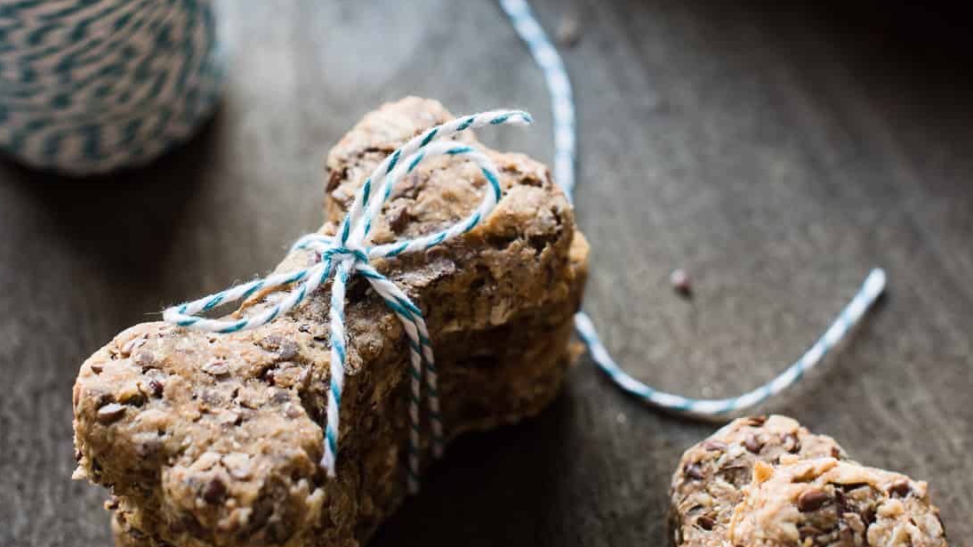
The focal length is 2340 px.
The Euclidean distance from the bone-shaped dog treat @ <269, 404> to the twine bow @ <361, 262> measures 0.026 meters.
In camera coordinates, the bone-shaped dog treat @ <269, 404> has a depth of 0.355 meters.
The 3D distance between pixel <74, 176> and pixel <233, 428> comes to 0.106 meters.
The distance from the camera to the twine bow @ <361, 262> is 0.364 meters.
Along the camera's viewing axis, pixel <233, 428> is 0.352 meters out.
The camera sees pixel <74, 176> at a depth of 0.445 meters.
